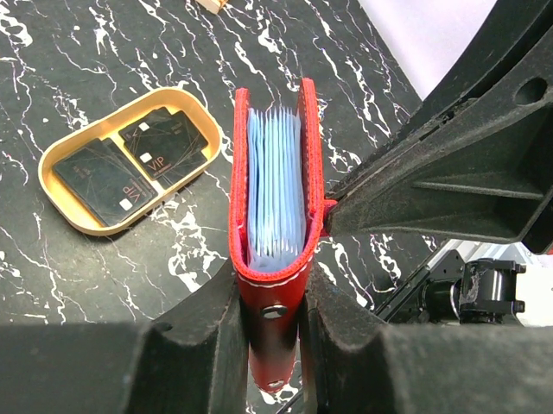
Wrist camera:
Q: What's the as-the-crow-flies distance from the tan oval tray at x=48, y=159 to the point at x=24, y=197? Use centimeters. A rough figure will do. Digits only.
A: 5
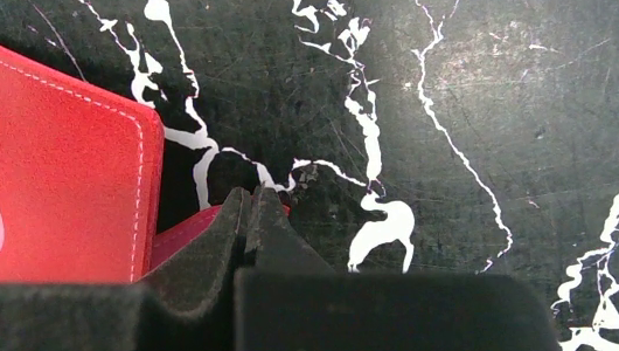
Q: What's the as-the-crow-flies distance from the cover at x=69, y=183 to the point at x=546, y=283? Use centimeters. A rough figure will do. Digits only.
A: 14
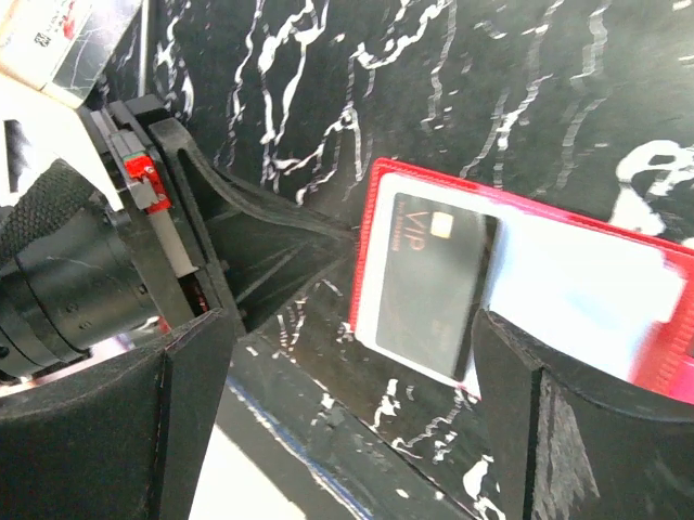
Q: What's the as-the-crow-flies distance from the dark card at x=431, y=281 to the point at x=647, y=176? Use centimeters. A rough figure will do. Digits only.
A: 10
